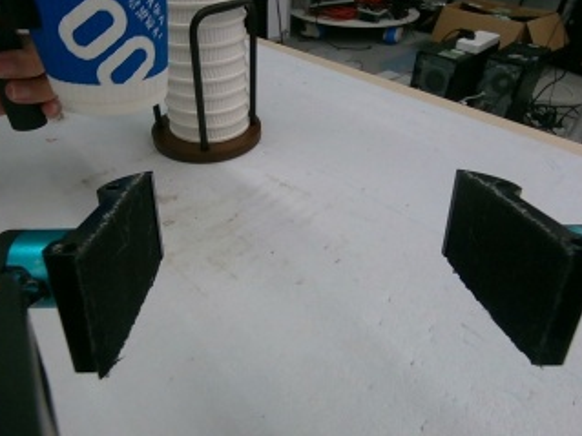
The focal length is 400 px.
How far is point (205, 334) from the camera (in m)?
0.223
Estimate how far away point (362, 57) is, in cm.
259.9
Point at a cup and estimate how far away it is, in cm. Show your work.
Position in the image: (101, 35)
Edge pixels: (41, 56), (166, 56)
Size in the image = 166 − 41 = 125 px
Actual size ≈ 5.6 cm
Depth = focal length × actual size ÷ size in the image = 400 × 5.6 ÷ 125 = 17.9 cm
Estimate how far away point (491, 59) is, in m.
1.586
